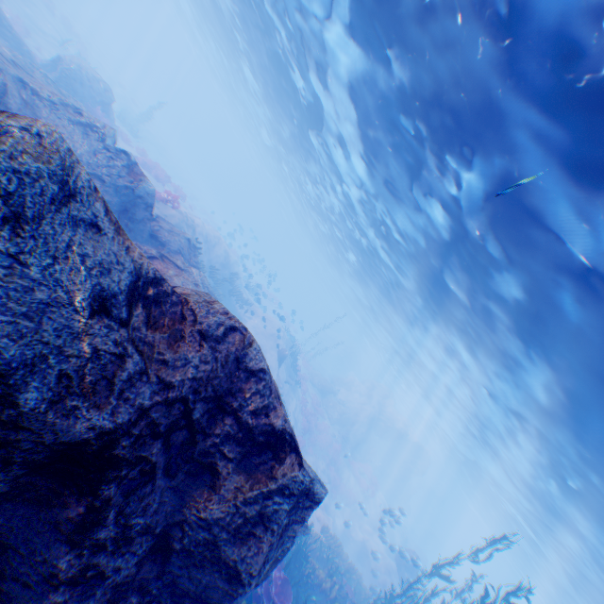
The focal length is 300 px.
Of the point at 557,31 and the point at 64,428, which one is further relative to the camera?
the point at 557,31

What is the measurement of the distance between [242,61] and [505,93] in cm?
2924

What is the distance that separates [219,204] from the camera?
250ft

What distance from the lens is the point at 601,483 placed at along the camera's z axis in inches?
475

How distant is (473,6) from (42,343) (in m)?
9.55

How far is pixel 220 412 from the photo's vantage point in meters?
3.37

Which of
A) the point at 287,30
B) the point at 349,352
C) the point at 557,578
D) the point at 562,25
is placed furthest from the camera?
the point at 349,352

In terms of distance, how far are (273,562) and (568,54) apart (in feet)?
30.4

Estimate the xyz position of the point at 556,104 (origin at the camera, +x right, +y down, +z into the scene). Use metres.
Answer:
(5.06, -3.93, 6.00)

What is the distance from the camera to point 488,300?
12.2 metres

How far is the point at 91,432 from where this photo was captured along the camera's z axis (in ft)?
7.34

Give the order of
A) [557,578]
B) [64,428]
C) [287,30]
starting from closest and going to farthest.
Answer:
[64,428] < [287,30] < [557,578]

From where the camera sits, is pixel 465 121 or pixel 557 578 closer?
pixel 465 121

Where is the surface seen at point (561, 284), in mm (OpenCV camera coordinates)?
(7198, -485, 8391)

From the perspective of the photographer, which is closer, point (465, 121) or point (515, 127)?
point (515, 127)

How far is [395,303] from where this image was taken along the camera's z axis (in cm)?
2553

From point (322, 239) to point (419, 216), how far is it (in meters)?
29.6

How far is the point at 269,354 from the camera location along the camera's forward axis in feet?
79.3

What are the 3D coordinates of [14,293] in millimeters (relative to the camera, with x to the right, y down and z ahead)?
(-1801, -50, 1893)

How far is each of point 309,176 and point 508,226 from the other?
22683 millimetres

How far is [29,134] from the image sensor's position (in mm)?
2279

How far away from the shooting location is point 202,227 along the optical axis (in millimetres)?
20109

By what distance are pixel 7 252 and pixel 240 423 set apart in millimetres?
2523
